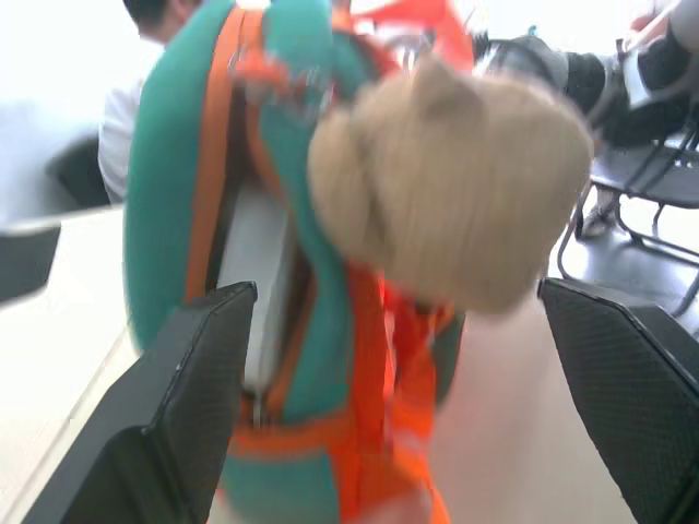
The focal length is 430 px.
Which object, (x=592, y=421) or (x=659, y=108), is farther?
(x=659, y=108)

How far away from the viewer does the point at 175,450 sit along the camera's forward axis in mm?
60

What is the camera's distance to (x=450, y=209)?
9.9cm

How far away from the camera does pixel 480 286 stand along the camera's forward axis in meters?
0.101

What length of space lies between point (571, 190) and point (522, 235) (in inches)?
0.80

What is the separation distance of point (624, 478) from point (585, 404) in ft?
0.046

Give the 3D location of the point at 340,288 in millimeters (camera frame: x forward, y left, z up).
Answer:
(125, 3, -7)

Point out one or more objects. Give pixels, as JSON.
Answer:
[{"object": "white box", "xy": [263, 278]}]

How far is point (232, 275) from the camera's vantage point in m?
0.128

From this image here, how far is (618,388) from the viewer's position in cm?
7.1

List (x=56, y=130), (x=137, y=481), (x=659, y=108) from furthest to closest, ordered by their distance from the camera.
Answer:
1. (x=56, y=130)
2. (x=659, y=108)
3. (x=137, y=481)

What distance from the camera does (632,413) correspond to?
6.7 cm

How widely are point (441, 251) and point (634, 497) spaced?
0.183 ft

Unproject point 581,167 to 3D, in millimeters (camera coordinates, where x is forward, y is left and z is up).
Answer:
(108, -59, 24)

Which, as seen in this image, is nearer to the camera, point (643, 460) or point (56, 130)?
point (643, 460)

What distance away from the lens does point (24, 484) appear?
31.3 centimetres

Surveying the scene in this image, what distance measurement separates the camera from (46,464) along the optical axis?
32.5 cm
